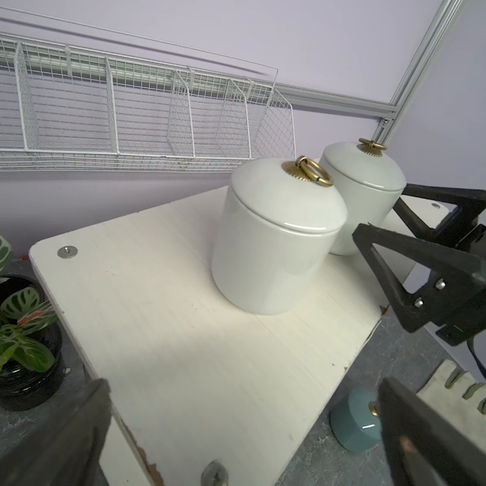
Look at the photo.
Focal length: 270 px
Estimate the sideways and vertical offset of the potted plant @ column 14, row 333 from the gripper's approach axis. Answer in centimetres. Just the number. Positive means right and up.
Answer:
(-20.5, -9.7)
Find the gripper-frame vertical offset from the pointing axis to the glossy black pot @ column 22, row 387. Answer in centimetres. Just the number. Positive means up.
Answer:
-25.0
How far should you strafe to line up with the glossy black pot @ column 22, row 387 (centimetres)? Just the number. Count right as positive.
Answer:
-29.6
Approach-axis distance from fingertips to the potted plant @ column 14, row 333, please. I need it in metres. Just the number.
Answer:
0.125
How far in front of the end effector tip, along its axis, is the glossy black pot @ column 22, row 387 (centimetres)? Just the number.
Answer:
18.6
